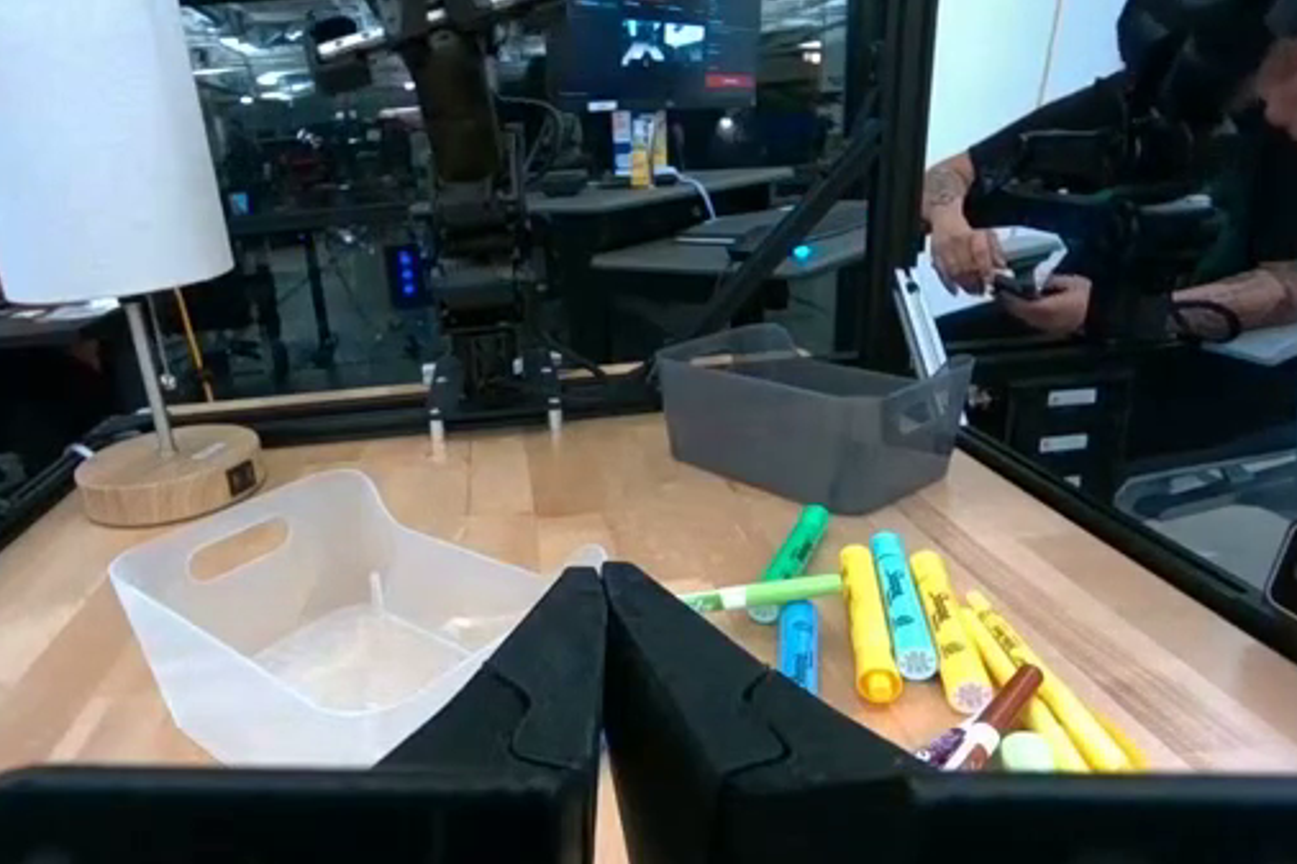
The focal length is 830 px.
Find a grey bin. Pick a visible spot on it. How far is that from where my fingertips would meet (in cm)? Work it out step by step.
Where the fingertips would meet: pixel (604, 605), depth ~ 11.0 cm
Grey bin: pixel (831, 434), depth ~ 53.3 cm
Forward = object depth - fingertip depth = 53.3 - 11.0 = 42.3 cm
Right of the fingertips ~ 18.6 cm
Down from the fingertips ~ -3.6 cm
Distance = sqrt(forward**2 + right**2 + down**2) = sqrt(42.3**2 + 18.6**2 + (-3.6)**2) = 46.3 cm
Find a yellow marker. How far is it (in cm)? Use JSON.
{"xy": [870, 631], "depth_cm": 39.4}
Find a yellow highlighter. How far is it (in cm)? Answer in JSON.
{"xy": [1098, 749], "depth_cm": 31.6}
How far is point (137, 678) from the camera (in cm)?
42.7
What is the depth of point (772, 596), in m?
0.418
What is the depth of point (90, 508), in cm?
61.6
